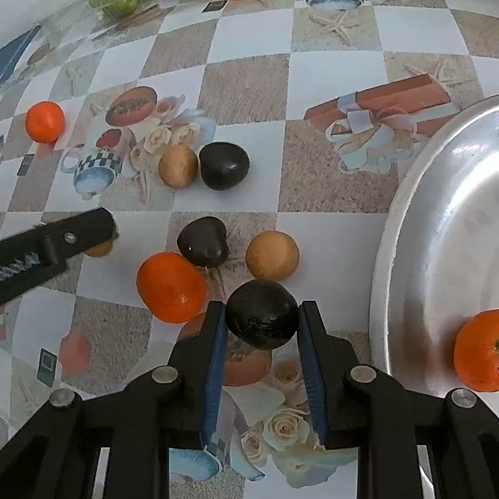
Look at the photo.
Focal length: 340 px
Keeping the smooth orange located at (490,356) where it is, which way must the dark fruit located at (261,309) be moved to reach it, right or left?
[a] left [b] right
b
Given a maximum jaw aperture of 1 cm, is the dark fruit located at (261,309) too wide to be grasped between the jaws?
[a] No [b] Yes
b
